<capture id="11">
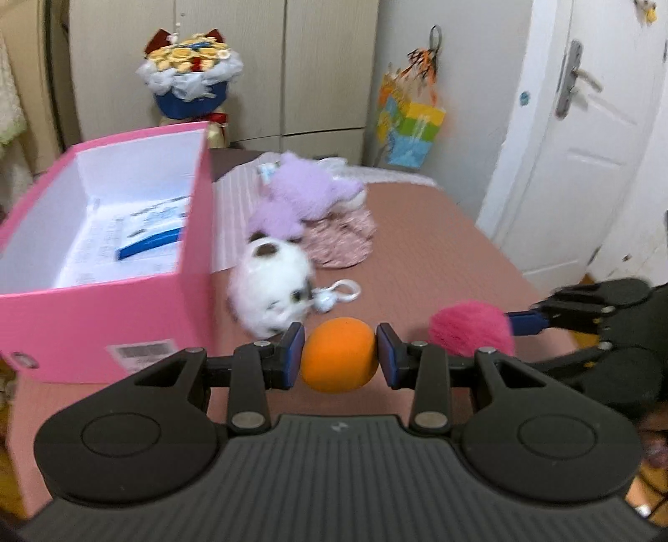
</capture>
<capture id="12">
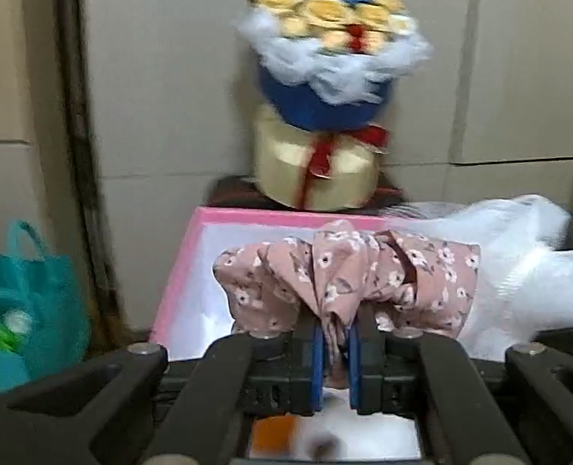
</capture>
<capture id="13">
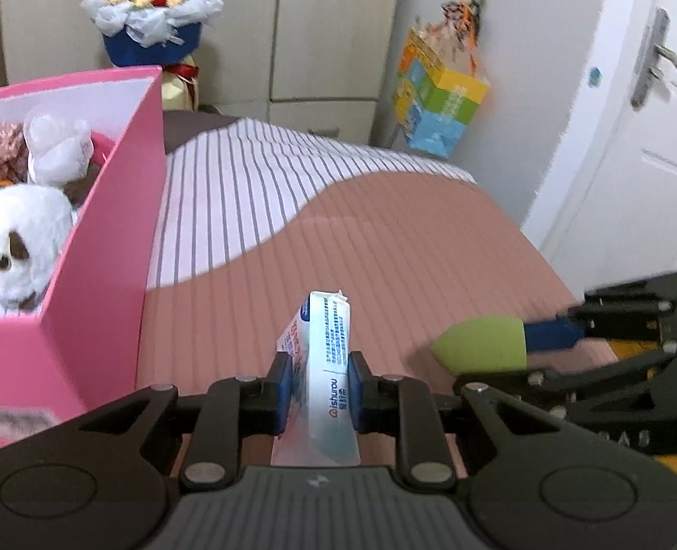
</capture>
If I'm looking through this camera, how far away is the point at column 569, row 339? 7.2 in
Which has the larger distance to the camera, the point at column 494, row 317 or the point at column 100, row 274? the point at column 494, row 317
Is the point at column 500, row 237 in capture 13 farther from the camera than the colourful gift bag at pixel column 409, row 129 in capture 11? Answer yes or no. no
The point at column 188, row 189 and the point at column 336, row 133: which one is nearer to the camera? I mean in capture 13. the point at column 188, row 189
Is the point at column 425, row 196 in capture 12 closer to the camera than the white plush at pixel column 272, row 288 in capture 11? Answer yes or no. no
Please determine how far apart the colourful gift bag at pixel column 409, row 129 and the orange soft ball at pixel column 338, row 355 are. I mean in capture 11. 30.0 in
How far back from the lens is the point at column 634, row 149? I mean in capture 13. 24.0 in
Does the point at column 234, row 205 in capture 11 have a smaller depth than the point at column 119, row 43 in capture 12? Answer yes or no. yes
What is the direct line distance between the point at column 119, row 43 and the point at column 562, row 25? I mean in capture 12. 33.9 in
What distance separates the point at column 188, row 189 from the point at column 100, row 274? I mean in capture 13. 8.2 in
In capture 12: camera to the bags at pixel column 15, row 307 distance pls 37.1 in
